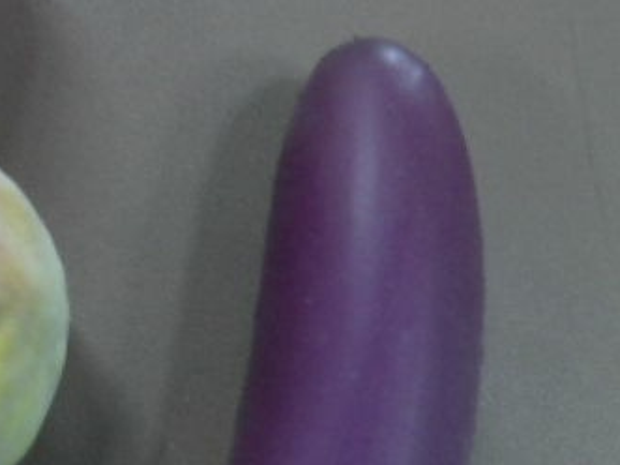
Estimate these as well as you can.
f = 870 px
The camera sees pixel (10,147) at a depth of 17.2 centimetres.
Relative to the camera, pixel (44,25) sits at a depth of 17.8 centimetres.
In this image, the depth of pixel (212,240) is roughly 17.8 centimetres.
